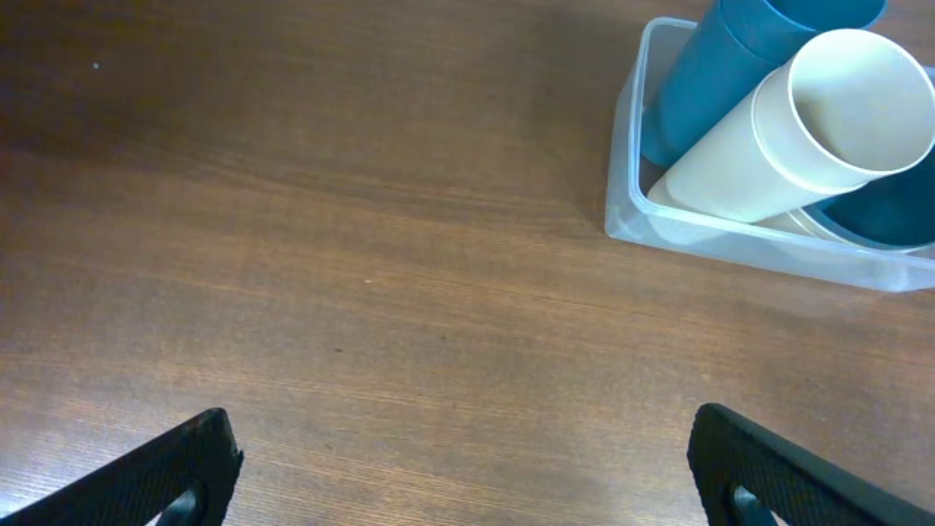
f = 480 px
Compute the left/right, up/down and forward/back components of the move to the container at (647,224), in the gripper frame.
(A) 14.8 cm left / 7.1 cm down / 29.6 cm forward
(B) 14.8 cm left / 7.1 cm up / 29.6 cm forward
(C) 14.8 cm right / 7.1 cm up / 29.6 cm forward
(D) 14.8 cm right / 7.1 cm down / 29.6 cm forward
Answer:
(D)
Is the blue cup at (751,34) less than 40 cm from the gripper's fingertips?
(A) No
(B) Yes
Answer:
(B)
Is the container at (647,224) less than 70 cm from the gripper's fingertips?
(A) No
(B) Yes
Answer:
(B)
